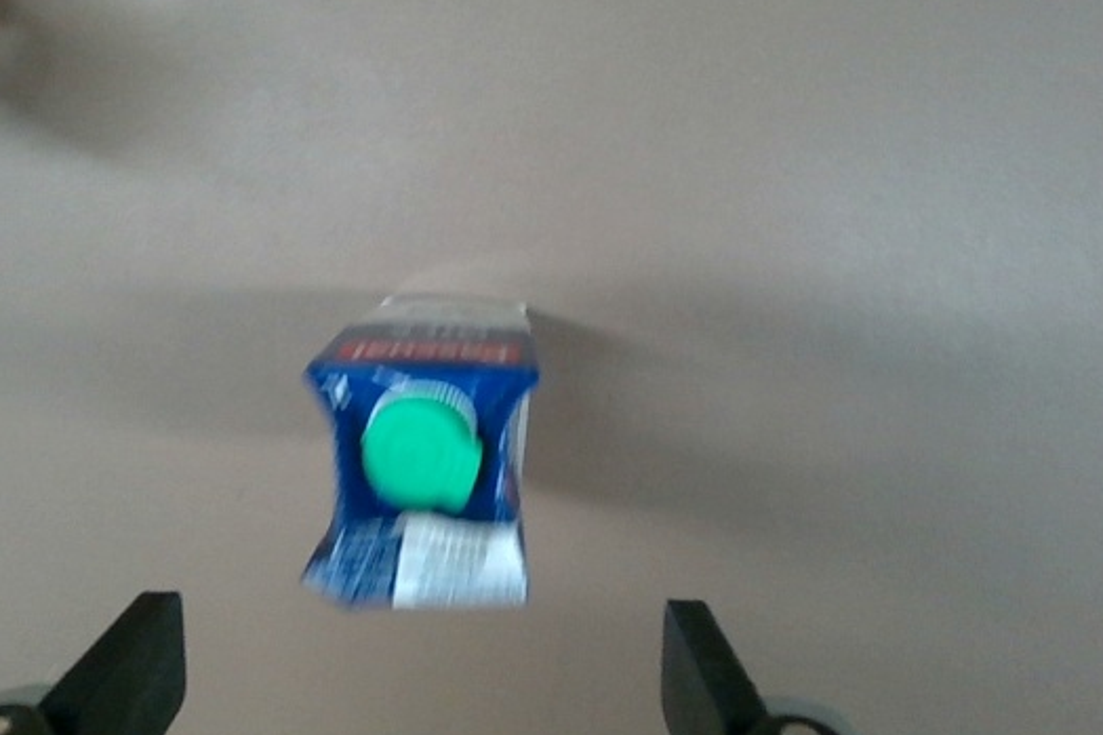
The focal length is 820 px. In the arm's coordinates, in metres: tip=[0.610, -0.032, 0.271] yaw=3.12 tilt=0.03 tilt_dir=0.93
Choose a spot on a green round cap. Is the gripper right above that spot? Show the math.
Green round cap: at (419, 443)
Spot straight below the gripper: (444, 520)
Gap right in the picture ≈ -0.007 m
Gap up in the picture ≈ 0.024 m
Picture right, in the arm's axes = (cos(yaw), sin(yaw)) = (cos(3.12), sin(3.12)) = (-1.000, 0.022)
Picture up, in the arm's axes = (-sin(yaw), cos(yaw)) = (-0.022, -1.000)
Move = gap right · picture right + gap up · picture up = -0.007 · (-1.000, 0.022) + 0.024 · (-0.022, -1.000) = (0.006, -0.024) m
Target = tip + move = (0.610, -0.032) + (0.006, -0.024) = (0.616, -0.056) m
Distance to move = √(0.006² + (-0.024)²) = 0.025 m
Lined up (within 0.02 m)? 0.025 ≥ 0.02, so no
